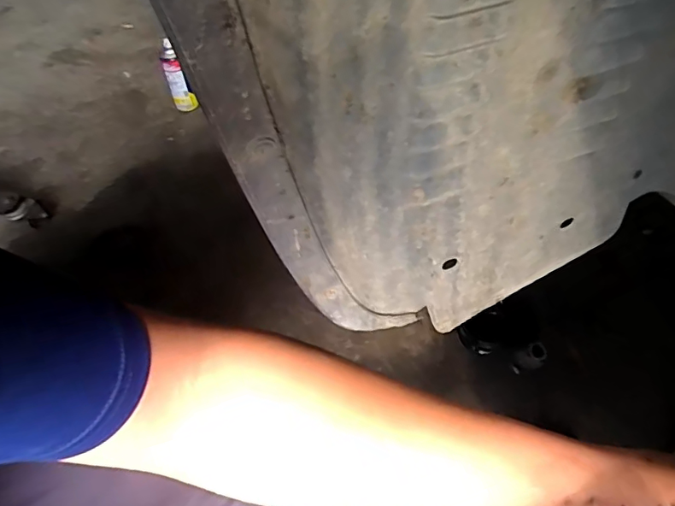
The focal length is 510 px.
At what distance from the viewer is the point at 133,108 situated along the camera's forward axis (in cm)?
129.6

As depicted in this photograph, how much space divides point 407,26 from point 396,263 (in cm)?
16.0

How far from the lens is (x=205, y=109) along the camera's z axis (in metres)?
0.169

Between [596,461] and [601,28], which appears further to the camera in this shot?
[596,461]

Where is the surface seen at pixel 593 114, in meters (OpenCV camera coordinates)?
(0.152, -0.082, 0.301)

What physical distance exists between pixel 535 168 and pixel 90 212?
1.033 meters

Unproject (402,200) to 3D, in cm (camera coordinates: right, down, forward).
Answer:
(3.9, -3.1, 30.0)

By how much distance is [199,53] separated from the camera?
147 mm

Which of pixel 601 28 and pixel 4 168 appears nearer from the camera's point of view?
pixel 601 28

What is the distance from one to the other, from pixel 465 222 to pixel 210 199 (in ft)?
2.675

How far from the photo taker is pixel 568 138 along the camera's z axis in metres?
0.310

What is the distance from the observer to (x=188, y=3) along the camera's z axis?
0.434ft

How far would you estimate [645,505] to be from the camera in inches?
11.89

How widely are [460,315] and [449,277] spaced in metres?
0.042

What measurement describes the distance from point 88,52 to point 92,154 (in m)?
0.418

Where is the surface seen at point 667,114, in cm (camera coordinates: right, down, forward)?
(21.5, -9.1, 33.0)

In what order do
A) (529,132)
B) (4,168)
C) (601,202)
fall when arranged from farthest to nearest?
(4,168) → (601,202) → (529,132)

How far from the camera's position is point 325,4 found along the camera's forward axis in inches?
7.15

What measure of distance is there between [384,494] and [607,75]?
11.15 inches

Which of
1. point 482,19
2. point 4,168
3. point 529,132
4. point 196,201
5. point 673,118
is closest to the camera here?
point 482,19

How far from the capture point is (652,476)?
30.8 cm

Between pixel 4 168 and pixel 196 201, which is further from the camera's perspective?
pixel 4 168

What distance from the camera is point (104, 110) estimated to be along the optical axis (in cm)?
130.8
